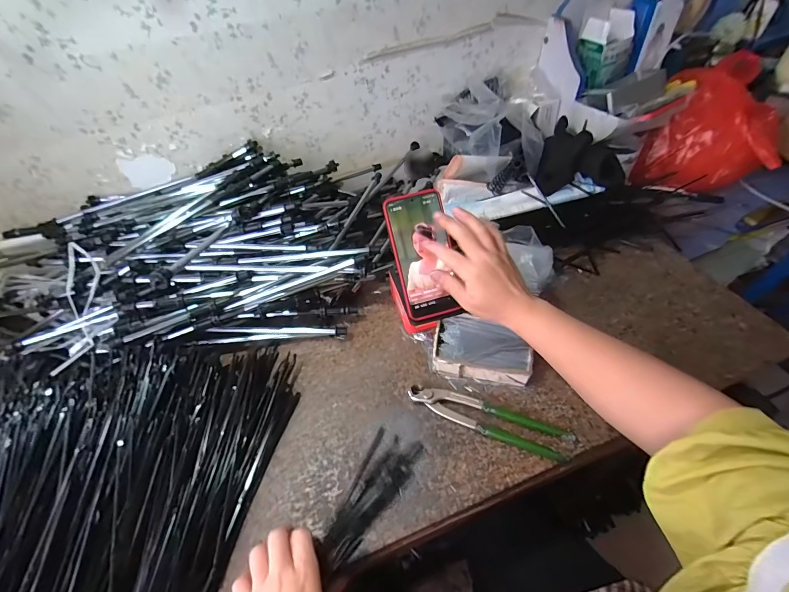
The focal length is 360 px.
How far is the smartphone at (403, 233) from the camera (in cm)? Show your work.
Edges: (411, 194), (438, 320)
Physical size parallel to the image plane ~ 17.1 cm
Size in pixels = sqrt((438 - 411)**2 + (320 - 194)**2) = 129 px
Distance = focal length * physical size / size in pixels = 360 * 17.1 / 129 = 47.7 cm
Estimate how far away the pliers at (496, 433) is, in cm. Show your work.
Edges: (413, 384), (572, 440)
Physical size parallel to the image plane ~ 20.9 cm
Size in pixels = sqrt((572 - 413)**2 + (440 - 384)**2) = 169 px
Distance = focal length * physical size / size in pixels = 360 * 20.9 / 169 = 44.5 cm
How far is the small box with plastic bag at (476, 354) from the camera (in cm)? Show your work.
Edges: (433, 343), (533, 358)
Physical size parallel to the image plane ~ 14.0 cm
Size in pixels = sqrt((533 - 433)**2 + (358 - 343)**2) = 101 px
Distance = focal length * physical size / size in pixels = 360 * 14.0 / 101 = 49.9 cm
